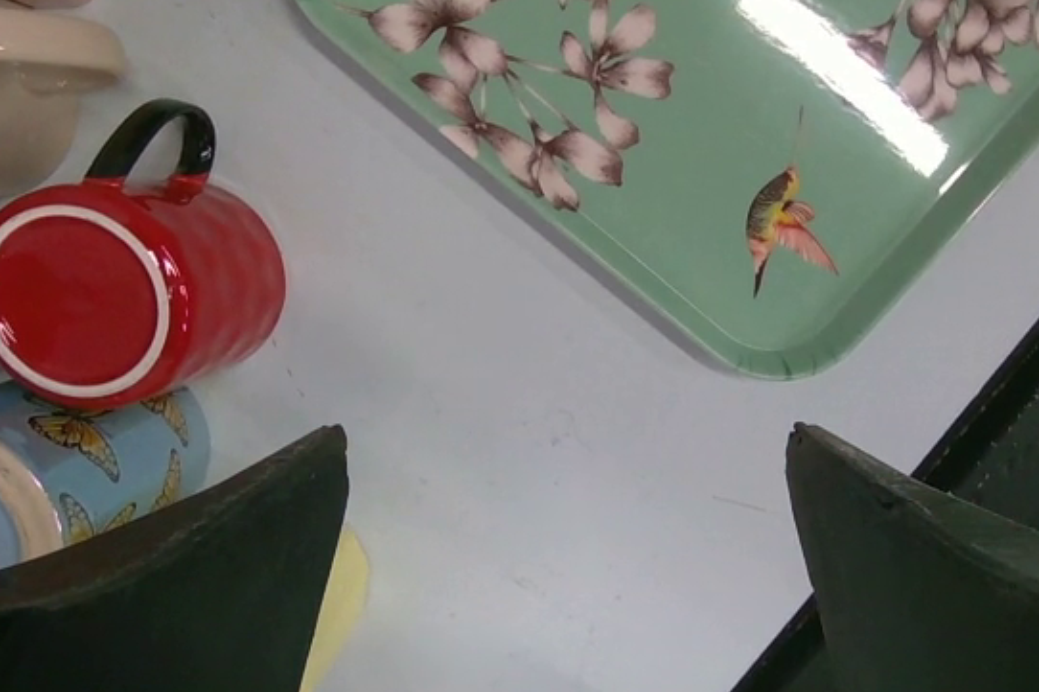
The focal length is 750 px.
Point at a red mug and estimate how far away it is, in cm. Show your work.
Position in the image: (115, 290)
Edge pixels: (73, 185), (180, 384)
Size in the image = √((180 - 73)² + (384 - 185)²) = 226 px
Actual size ≈ 7.8 cm
Depth = focal length · actual size / size in the image = 750 · 7.8 / 226 = 25.9 cm
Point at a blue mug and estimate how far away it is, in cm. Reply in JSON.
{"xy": [52, 476], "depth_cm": 25.9}
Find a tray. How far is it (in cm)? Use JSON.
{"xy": [758, 92], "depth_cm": 32.6}
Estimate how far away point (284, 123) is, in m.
0.333
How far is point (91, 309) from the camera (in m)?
0.265
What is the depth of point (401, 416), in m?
0.360
